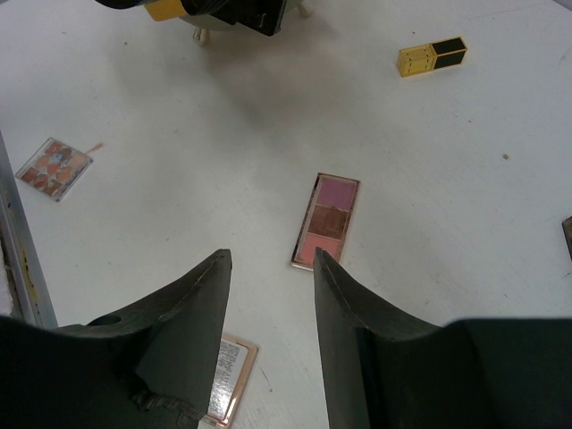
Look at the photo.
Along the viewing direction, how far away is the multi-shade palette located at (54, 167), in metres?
Roughly 0.428 metres.
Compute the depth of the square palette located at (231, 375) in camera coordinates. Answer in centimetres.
Roughly 30.0 centimetres.
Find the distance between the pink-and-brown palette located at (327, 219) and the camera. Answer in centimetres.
Roughly 35.4 centimetres.
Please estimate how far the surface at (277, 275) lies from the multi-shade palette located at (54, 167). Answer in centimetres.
Roughly 31.5 centimetres.
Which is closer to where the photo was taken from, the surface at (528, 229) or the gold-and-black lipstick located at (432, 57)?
The surface at (528, 229).
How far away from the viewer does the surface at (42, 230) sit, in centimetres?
Roughly 39.8 centimetres.
